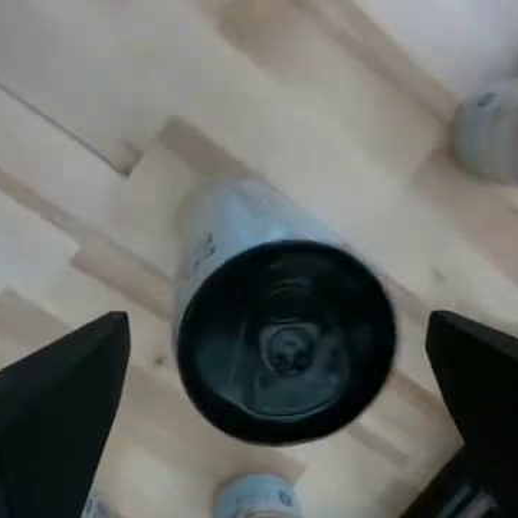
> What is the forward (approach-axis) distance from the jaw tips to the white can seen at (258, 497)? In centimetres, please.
11.4
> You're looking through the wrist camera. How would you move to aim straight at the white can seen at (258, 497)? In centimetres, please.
left by 0.2, down by 17.9
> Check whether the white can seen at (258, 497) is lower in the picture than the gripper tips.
yes
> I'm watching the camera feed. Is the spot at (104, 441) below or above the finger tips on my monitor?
below
